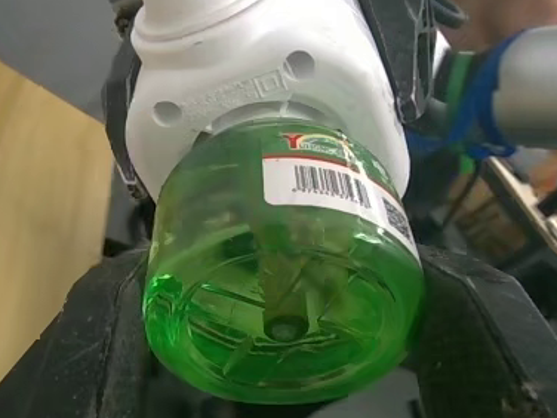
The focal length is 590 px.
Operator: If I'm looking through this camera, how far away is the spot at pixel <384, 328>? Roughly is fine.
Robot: 9 centimetres
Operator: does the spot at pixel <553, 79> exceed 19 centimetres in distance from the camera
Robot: yes
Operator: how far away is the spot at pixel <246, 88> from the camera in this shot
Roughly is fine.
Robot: 10 centimetres
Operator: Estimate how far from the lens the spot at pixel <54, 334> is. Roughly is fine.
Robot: 7 centimetres
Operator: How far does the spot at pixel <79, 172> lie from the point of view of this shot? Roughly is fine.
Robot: 49 centimetres
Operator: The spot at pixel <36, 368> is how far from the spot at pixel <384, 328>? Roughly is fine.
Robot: 5 centimetres
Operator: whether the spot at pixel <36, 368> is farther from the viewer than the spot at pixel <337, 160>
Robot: no
